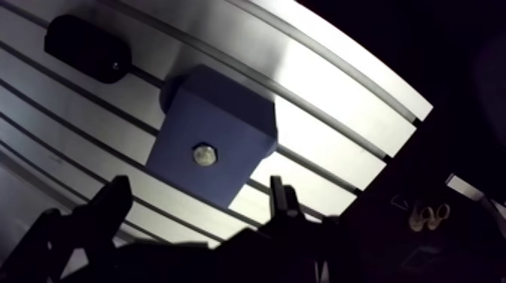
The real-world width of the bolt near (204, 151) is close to 0.7 inches.
